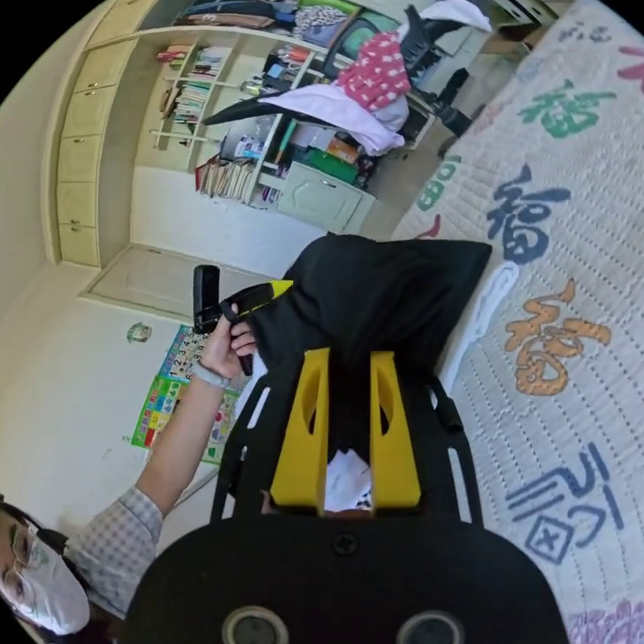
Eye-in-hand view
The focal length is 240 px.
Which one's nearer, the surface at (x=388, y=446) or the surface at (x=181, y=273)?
the surface at (x=388, y=446)
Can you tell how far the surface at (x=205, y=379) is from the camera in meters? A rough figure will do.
0.4 m
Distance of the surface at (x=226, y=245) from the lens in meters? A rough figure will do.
2.3 m
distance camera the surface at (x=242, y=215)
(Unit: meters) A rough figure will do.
2.1 m
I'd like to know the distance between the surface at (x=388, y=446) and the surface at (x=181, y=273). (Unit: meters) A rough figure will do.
2.6 m
